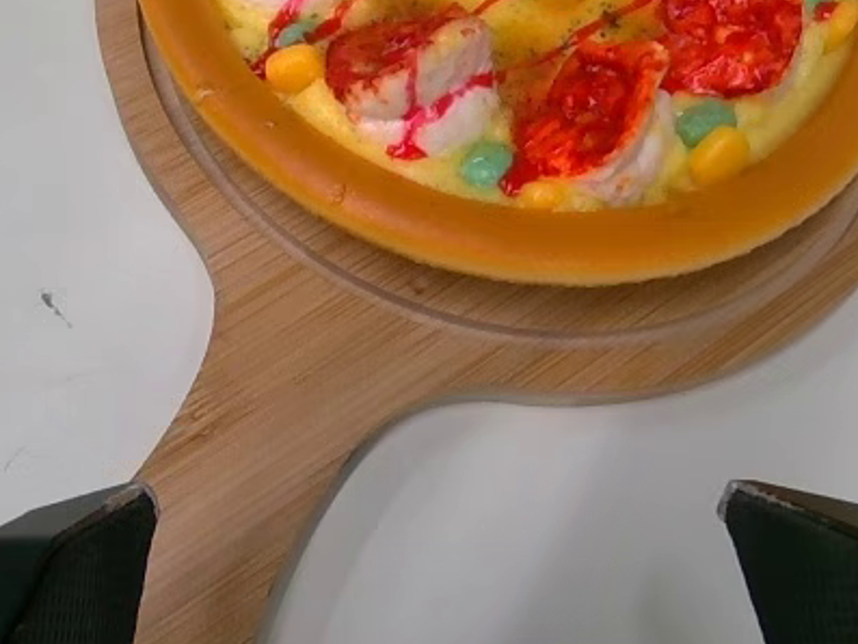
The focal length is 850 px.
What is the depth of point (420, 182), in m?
0.15
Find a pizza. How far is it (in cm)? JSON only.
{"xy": [573, 59], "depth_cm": 15.6}
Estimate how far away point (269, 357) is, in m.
0.16
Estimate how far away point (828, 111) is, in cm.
16.1
